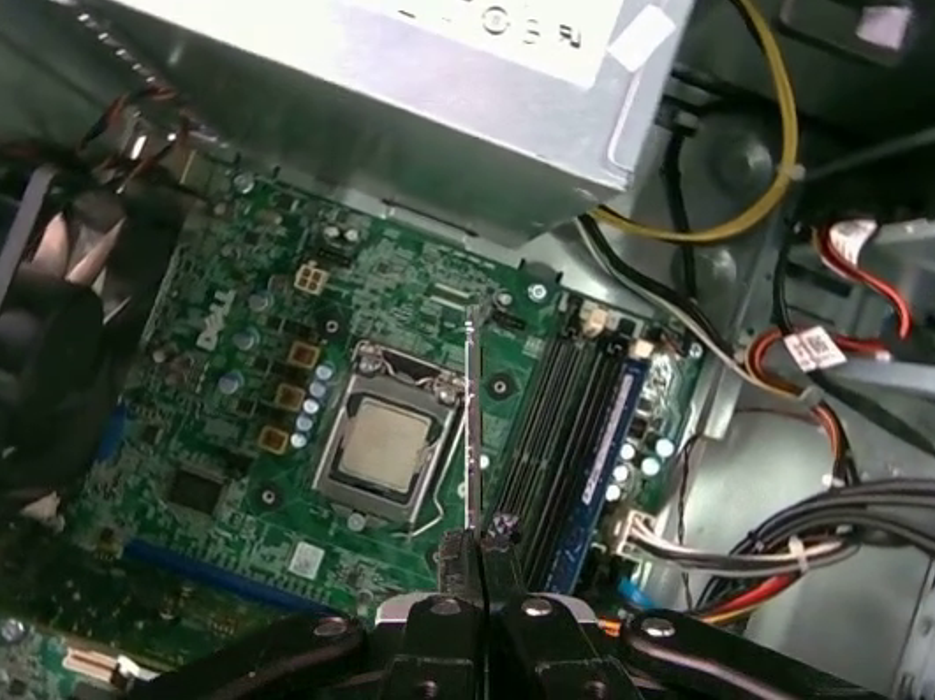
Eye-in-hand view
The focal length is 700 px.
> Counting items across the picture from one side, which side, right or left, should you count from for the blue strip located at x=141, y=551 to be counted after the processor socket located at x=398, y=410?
Right.
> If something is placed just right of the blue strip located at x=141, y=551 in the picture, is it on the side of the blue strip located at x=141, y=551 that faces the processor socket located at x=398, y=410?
Yes.
